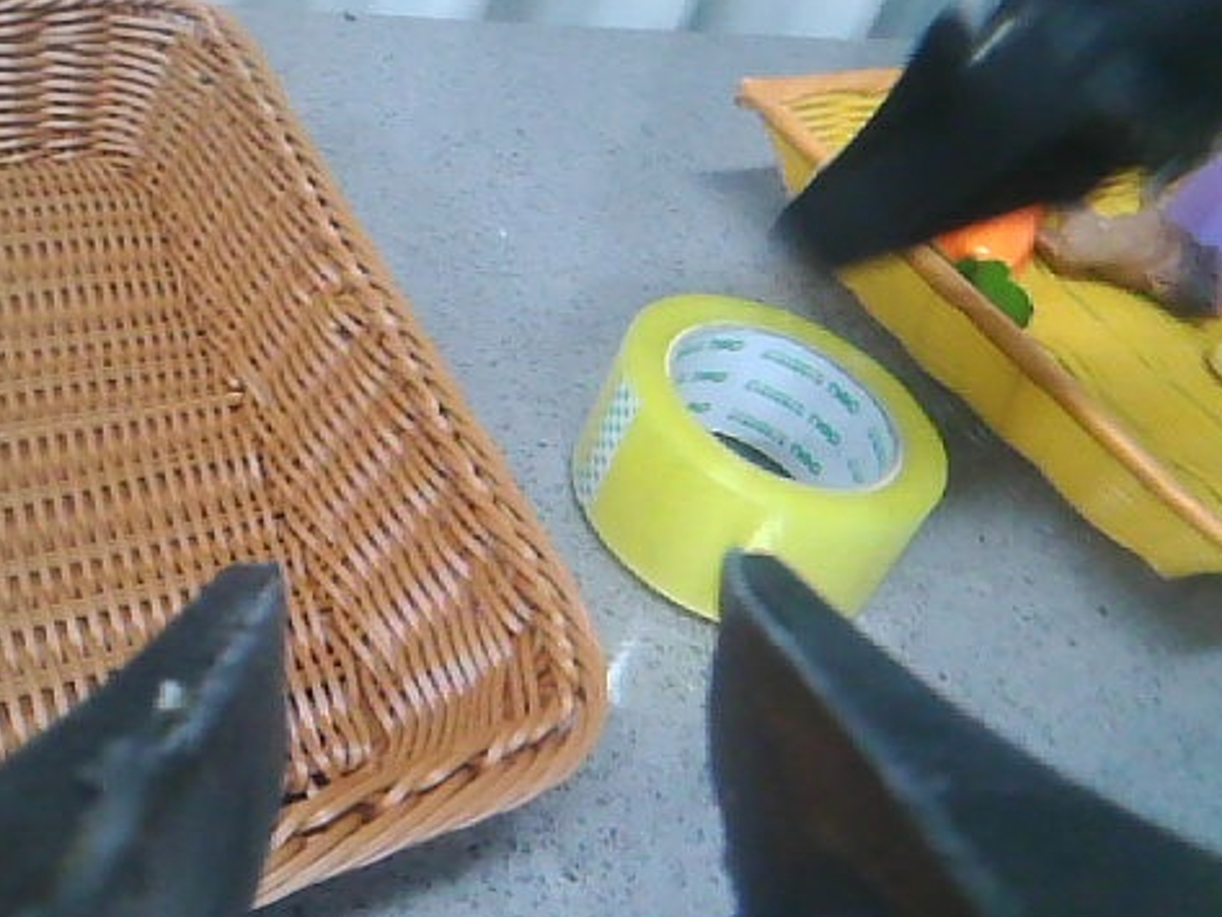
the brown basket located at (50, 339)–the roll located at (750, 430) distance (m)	0.240
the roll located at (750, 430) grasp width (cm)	10.0
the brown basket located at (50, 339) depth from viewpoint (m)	0.389
